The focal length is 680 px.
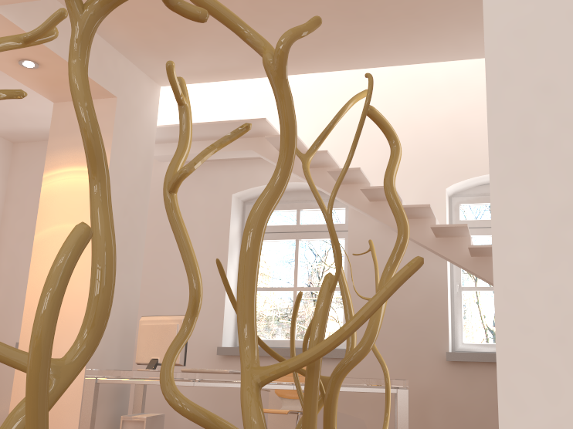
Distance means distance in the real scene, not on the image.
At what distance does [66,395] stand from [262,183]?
3009 mm

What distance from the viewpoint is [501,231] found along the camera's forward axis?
0.28 m

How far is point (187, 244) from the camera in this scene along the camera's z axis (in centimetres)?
62

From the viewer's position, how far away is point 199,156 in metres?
0.64

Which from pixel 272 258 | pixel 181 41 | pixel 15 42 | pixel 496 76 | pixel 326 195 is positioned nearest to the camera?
pixel 496 76

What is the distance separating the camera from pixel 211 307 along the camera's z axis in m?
7.25

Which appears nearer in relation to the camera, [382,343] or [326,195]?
[382,343]

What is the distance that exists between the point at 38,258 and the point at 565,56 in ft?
19.3

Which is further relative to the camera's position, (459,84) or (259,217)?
(459,84)

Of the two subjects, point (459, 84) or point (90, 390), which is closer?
point (90, 390)

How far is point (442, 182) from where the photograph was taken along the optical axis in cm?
679

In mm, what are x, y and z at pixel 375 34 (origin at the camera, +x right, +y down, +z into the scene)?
(710, -1436, 5371)

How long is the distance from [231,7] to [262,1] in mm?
253

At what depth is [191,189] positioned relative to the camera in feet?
25.1

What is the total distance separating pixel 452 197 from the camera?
7.08 m

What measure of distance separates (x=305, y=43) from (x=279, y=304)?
450 centimetres

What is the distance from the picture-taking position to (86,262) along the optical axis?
5594 millimetres

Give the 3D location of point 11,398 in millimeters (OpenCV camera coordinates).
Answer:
(-2138, 1433, 5515)

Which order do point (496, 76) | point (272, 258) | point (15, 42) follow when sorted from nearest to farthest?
point (496, 76) < point (15, 42) < point (272, 258)

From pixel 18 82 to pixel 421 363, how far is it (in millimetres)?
4705

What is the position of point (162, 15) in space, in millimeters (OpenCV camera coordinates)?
(-954, -1533, 5261)

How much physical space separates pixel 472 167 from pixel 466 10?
213 cm

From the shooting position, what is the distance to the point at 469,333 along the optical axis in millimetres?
8400
